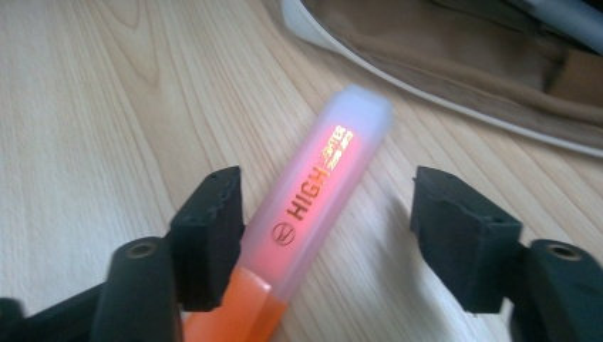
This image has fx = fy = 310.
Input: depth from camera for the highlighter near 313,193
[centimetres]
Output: 10.0 centimetres.
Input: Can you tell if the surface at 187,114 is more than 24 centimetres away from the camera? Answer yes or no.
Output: No
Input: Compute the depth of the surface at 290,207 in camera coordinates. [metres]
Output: It's 0.098 metres away.
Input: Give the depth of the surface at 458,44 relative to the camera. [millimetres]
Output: Depth: 136 millimetres.
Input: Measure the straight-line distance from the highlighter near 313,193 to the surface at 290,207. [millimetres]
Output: 9 millimetres or so.
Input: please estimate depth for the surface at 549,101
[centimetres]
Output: 11.7 centimetres, roughly.
